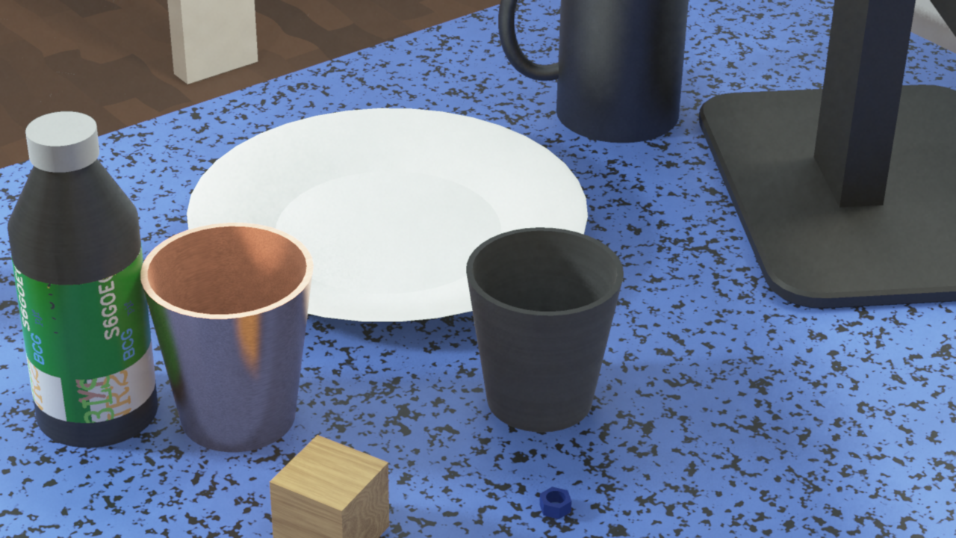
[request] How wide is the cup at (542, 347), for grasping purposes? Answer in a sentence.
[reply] It measures about 0.063 m.
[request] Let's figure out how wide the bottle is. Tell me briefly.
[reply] About 0.055 m across.
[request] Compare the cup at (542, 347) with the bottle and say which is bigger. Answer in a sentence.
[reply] That's the bottle.
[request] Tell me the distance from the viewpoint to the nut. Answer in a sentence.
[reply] I'd say 0.836 m.
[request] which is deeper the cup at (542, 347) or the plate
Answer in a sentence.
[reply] The plate is the farther one.
